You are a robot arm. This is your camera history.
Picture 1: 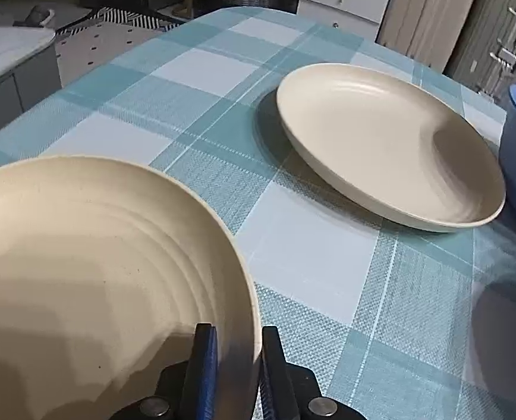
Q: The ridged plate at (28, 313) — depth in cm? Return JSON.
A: {"result_cm": 13.4}
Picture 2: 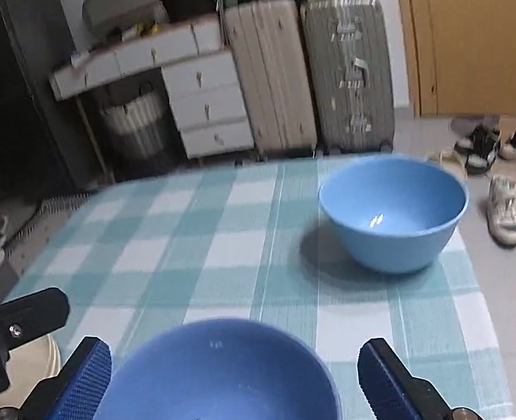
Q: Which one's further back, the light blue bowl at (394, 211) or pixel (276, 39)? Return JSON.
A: {"result": "pixel (276, 39)"}
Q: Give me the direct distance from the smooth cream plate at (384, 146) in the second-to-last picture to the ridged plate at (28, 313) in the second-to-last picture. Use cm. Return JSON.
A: {"result_cm": 26.6}
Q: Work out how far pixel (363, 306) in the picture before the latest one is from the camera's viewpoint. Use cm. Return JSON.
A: {"result_cm": 17.8}
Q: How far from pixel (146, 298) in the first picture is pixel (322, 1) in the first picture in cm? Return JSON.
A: {"result_cm": 145.3}
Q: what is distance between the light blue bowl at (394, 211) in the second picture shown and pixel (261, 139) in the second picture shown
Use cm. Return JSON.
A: {"result_cm": 127.4}
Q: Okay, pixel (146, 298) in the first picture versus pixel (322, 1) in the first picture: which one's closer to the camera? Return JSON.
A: {"result": "pixel (146, 298) in the first picture"}
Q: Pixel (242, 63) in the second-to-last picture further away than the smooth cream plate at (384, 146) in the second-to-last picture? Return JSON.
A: {"result": true}
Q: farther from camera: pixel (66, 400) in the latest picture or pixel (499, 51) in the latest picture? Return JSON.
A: {"result": "pixel (499, 51) in the latest picture"}
